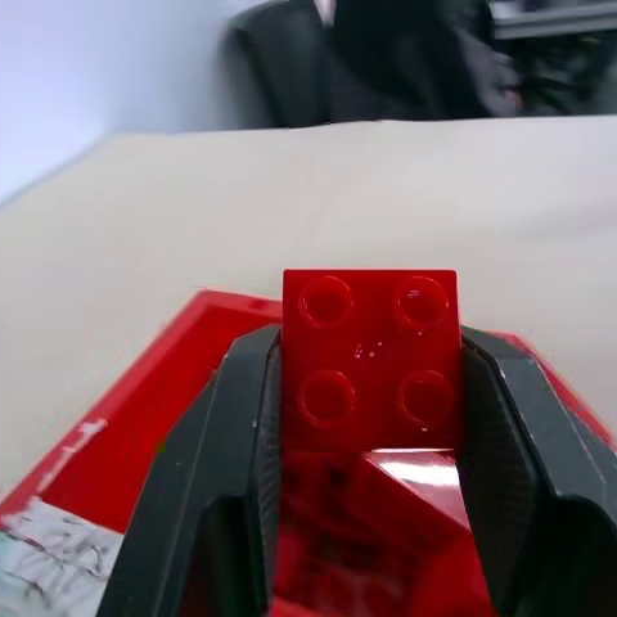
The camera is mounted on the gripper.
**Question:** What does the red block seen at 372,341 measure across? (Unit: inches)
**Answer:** 1.2 inches

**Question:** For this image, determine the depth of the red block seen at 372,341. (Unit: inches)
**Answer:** 3.4 inches

